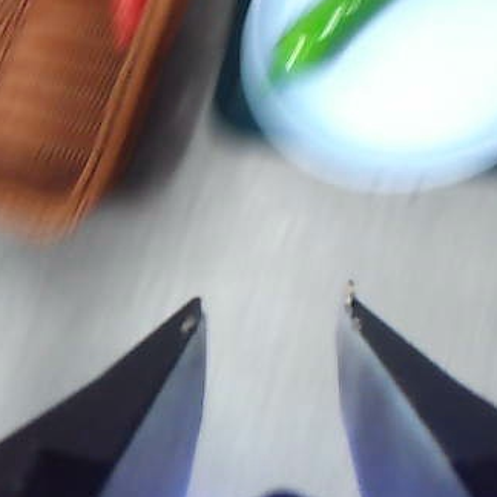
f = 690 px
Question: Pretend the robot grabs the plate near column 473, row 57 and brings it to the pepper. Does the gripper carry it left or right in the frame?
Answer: left

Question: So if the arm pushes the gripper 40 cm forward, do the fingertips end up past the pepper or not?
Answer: yes

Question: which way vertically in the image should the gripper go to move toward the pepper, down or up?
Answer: up

